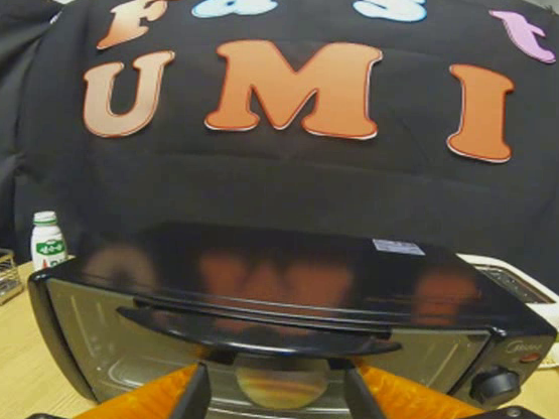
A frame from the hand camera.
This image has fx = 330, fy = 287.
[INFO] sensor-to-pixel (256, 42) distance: 69 centimetres
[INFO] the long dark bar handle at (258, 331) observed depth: 15 centimetres
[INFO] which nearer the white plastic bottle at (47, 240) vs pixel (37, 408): pixel (37, 408)
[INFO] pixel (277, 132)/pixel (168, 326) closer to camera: pixel (168, 326)
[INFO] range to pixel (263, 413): 18 centimetres
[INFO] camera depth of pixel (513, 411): 6 centimetres
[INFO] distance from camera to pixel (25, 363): 28 centimetres
